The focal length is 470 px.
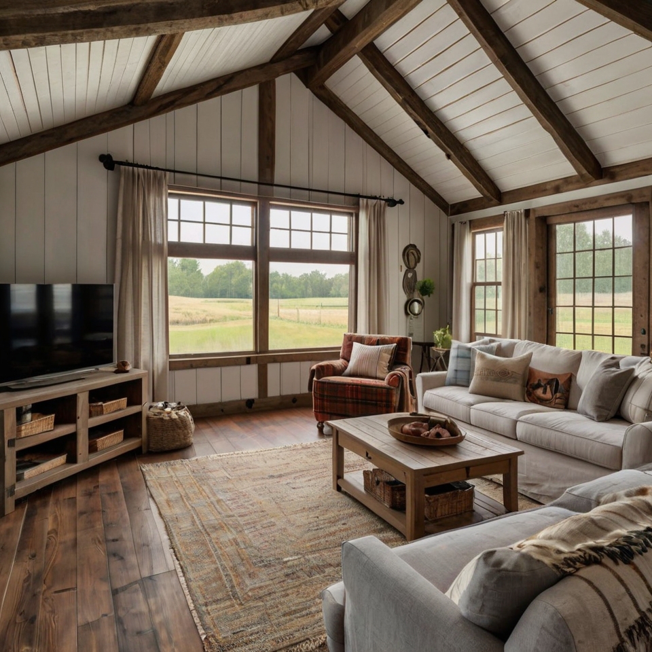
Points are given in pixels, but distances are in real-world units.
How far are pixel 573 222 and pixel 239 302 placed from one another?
3.71m

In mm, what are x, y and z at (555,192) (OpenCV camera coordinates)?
(2443, -1423, 5043)

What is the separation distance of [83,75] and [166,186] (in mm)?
1504

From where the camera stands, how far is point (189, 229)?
4.97 m

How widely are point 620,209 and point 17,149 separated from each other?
17.8ft

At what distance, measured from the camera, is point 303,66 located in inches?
207

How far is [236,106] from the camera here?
16.8ft

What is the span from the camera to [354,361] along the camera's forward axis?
4.75m

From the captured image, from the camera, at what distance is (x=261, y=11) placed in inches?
95.3

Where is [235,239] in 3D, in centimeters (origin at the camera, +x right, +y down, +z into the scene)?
(-100, -96, 523)

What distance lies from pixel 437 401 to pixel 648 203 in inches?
105

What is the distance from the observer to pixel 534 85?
4.15m

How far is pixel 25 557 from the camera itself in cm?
229

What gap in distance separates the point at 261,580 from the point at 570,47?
4331 millimetres

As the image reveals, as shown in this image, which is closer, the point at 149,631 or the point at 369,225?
the point at 149,631

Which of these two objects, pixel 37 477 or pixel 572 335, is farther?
pixel 572 335

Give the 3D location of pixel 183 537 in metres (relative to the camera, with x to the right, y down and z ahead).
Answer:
(-0.75, 1.11, 2.48)

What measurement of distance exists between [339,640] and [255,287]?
429 centimetres

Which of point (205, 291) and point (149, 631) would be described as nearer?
point (149, 631)

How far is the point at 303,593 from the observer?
2012 mm

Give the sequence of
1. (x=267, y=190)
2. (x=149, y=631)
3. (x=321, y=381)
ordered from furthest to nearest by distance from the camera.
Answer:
(x=267, y=190), (x=321, y=381), (x=149, y=631)

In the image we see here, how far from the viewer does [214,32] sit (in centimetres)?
349

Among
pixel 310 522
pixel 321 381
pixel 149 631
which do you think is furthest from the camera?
pixel 321 381
